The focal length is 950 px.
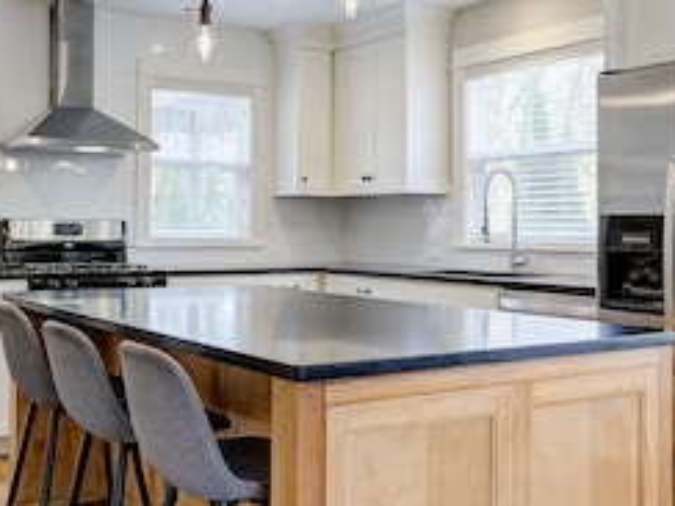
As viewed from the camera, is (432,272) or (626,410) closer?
(626,410)

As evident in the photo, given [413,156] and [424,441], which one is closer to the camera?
[424,441]

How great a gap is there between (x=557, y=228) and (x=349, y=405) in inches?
138

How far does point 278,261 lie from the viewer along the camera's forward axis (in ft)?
21.6

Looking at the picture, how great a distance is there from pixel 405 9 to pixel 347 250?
1.86 m

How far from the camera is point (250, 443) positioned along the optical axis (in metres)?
2.49

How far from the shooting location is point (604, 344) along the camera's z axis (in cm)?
229

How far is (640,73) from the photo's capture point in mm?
3870

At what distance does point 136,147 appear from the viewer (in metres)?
5.42

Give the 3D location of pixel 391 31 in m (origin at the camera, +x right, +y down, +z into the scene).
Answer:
(0.32, -1.36, 5.84)

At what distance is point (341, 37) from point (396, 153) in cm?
100

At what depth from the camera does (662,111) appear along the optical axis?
12.4 ft

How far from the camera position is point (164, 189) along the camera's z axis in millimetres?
6097

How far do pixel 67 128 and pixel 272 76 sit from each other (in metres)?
1.67

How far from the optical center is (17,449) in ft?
12.2

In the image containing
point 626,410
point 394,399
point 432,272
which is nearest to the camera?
point 394,399

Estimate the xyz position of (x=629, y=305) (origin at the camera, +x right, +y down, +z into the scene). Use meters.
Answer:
(1.17, 0.21, 3.95)

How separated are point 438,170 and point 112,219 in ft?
6.68

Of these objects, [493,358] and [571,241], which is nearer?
[493,358]

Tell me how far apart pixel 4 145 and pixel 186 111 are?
51.2 inches

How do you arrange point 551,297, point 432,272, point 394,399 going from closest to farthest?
1. point 394,399
2. point 551,297
3. point 432,272

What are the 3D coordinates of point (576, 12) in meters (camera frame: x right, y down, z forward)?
(1.24, -1.27, 5.06)

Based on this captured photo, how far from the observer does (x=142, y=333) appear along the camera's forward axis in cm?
243
